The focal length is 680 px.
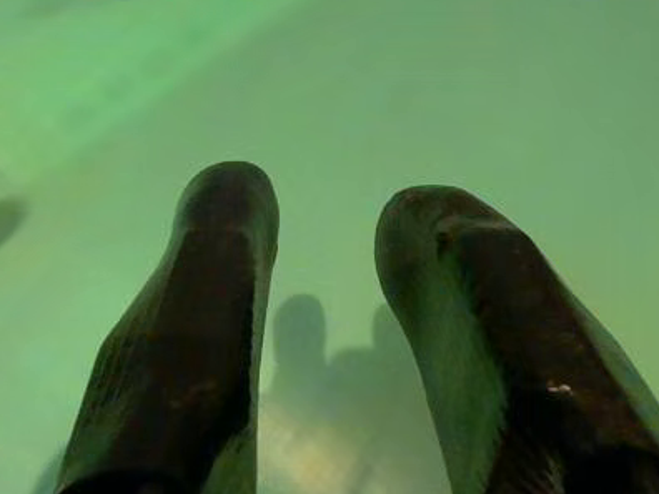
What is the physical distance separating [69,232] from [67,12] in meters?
0.130

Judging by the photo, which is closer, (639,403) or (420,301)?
(639,403)

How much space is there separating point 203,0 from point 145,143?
92 mm

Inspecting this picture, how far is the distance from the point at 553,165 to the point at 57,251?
0.183 metres

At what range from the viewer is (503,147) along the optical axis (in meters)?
0.260

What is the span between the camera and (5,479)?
0.190 metres

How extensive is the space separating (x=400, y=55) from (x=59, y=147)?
14.7 centimetres

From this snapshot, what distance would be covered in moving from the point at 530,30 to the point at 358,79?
83mm

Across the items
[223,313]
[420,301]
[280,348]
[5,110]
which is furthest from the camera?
[5,110]

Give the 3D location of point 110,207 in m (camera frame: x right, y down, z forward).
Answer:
(-0.080, -0.015, 0.241)

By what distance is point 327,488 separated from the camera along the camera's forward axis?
19.1cm

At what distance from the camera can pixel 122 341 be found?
0.066 m

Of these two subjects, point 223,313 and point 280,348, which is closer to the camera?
point 223,313

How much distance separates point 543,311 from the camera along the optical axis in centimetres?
6.9

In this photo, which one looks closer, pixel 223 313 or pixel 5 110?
pixel 223 313

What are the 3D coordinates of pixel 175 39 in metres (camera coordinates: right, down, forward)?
(-0.069, -0.094, 0.293)

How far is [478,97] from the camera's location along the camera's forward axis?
10.80 inches

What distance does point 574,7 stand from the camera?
309 mm

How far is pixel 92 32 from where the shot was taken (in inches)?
11.60

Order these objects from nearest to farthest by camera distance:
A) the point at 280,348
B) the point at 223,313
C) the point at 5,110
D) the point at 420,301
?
1. the point at 223,313
2. the point at 420,301
3. the point at 280,348
4. the point at 5,110

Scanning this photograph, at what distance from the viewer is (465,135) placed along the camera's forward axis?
26.3 centimetres

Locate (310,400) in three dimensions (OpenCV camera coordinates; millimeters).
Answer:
(-6, 44, 204)

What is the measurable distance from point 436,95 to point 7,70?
186 mm
